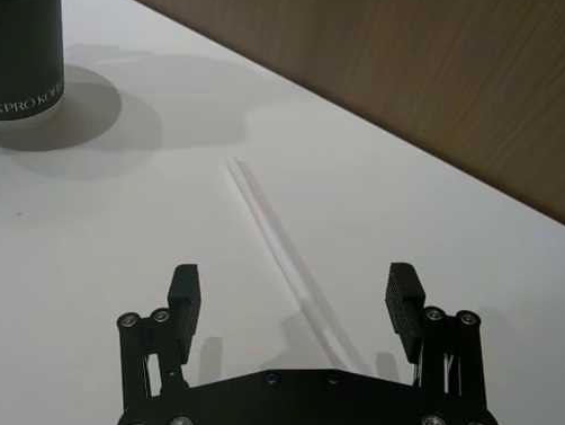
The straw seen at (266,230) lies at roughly 25.7 centimetres from the camera.
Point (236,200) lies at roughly 26.9 centimetres from the camera.
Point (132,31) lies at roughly 36.7 centimetres from the camera.
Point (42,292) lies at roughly 20.2 centimetres from the camera.
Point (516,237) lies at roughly 29.9 centimetres from the camera.
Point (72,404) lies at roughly 17.4 centimetres from the camera.
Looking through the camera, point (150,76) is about 32.9 centimetres away.
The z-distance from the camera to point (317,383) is 11.7 centimetres.
